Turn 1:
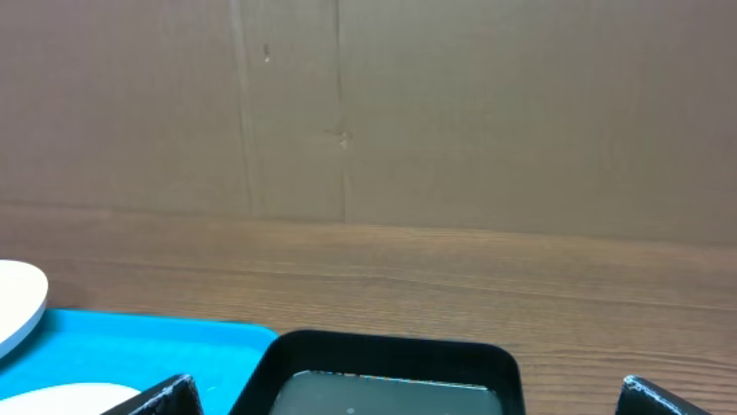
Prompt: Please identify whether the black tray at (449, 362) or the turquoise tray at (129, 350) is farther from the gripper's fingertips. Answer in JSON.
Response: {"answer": "turquoise tray"}

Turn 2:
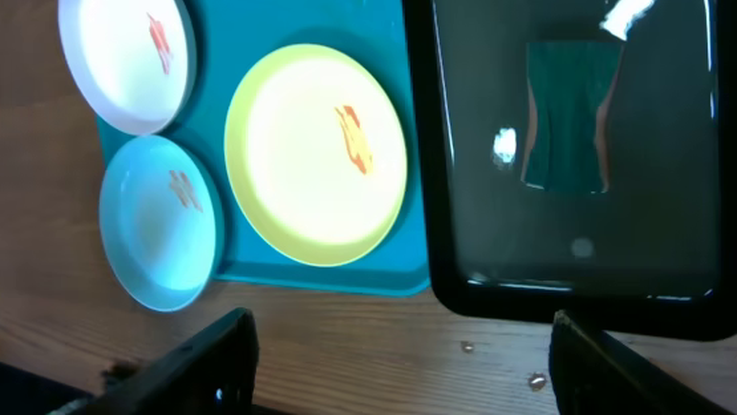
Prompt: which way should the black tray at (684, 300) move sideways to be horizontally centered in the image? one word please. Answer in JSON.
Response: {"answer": "left"}

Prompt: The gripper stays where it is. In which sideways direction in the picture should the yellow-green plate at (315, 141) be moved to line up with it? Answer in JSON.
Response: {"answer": "right"}

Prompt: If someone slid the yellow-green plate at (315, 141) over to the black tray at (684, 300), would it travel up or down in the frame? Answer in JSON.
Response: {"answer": "down"}

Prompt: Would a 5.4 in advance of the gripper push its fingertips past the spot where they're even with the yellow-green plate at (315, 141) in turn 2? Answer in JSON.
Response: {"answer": false}

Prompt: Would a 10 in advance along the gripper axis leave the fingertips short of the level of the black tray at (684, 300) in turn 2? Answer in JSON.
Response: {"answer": false}

